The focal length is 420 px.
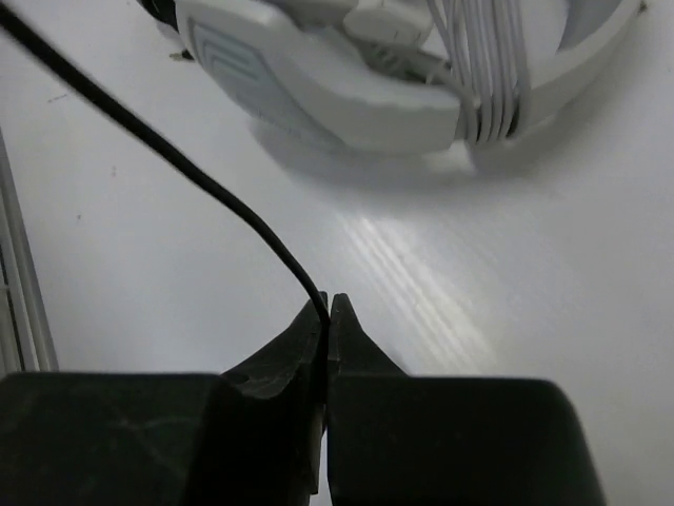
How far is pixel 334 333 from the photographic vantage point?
0.337ft

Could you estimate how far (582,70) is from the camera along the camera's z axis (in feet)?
0.549

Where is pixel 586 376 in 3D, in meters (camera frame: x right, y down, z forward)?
(0.095, 0.050, 0.162)

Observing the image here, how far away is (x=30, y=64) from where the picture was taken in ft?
1.294

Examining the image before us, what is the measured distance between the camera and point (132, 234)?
0.270 meters

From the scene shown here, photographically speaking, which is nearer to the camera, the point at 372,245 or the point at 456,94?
the point at 456,94

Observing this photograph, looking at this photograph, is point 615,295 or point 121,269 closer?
point 615,295

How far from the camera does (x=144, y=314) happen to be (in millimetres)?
243

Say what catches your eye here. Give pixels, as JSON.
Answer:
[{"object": "thin black cable", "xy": [190, 174]}]

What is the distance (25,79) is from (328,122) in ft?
1.223

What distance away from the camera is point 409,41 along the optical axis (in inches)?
5.97

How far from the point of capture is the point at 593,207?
18.4 centimetres

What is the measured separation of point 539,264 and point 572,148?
6.1 cm

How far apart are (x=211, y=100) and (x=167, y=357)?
17.7 cm

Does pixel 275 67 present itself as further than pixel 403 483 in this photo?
Yes

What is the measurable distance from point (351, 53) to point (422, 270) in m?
0.101

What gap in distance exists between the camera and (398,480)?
0.094 ft

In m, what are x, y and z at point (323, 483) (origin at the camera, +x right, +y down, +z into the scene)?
(-0.004, 0.040, 0.070)
